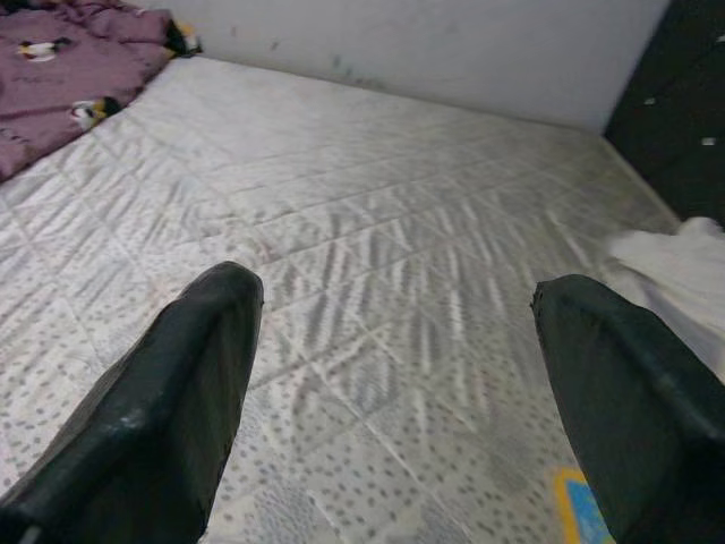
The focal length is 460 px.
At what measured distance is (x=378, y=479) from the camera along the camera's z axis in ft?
1.579

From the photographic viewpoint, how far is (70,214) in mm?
725

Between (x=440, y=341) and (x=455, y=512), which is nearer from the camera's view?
(x=455, y=512)

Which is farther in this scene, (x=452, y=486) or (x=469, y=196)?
(x=469, y=196)

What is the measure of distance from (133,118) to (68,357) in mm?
664

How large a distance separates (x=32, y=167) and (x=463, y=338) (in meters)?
0.789

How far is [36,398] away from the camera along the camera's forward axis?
48.8 cm

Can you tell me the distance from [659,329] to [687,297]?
70.3 cm

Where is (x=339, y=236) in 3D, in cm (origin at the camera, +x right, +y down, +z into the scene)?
(-4.1, -5.7, 80.1)

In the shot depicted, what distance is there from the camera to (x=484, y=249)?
852mm

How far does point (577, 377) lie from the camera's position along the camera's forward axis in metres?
0.085

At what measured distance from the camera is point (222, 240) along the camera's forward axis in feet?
2.426

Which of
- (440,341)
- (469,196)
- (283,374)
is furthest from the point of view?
(469,196)

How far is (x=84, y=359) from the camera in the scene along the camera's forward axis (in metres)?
0.532

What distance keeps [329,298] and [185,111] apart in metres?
0.685

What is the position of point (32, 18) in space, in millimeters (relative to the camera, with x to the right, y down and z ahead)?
(-872, -661, 1221)

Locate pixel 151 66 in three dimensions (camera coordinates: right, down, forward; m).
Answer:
(-0.548, -0.524, 1.188)

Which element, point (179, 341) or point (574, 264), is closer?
point (179, 341)

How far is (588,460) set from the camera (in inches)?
3.23

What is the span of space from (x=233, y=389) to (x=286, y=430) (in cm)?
45.3

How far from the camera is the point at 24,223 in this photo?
691 millimetres

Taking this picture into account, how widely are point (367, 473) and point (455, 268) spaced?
1.334 feet

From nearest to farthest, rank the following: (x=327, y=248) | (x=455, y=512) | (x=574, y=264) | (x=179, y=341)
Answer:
(x=179, y=341) → (x=455, y=512) → (x=327, y=248) → (x=574, y=264)
